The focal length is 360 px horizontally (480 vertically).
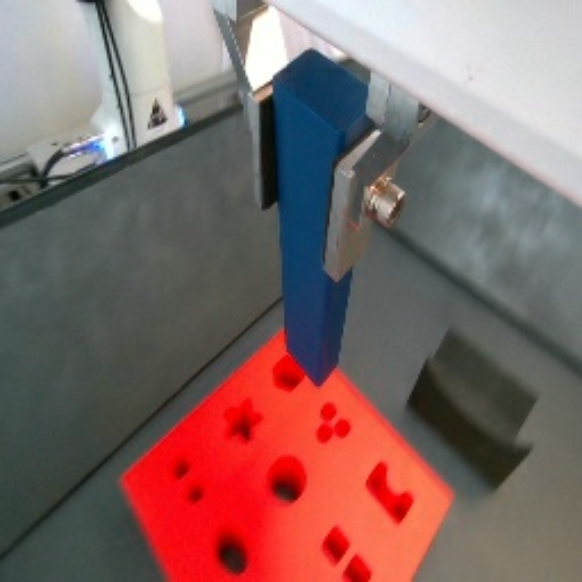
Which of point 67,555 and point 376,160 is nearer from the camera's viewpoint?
point 376,160

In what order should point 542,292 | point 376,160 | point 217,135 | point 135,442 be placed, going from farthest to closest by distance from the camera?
point 542,292, point 217,135, point 135,442, point 376,160

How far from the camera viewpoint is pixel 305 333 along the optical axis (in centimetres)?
20.1

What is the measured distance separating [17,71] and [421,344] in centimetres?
86.7

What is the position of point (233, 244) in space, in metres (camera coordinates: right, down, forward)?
(-0.071, -0.051, 0.493)

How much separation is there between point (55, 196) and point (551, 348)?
0.68 metres

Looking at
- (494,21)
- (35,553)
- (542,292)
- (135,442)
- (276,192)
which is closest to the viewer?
(494,21)

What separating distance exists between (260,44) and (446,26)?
0.07 meters

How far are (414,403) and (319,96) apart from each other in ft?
1.30

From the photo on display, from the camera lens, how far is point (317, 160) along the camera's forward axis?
0.12 m

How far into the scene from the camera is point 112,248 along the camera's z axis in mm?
403

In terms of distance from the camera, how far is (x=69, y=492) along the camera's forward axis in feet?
1.21

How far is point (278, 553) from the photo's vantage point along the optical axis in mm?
311

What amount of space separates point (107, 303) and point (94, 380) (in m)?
0.07

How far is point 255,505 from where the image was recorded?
0.33 m

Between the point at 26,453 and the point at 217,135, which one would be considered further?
the point at 217,135

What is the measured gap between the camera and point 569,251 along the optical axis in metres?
0.53

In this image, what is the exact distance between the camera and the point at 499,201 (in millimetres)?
576

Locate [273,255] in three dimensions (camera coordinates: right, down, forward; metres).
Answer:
(-0.015, -0.042, 0.532)

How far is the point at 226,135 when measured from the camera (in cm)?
49.3

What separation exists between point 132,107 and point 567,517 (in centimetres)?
72.2

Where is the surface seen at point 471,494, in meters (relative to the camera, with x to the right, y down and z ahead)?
(0.215, 0.173, 0.403)

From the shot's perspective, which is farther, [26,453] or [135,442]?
[135,442]
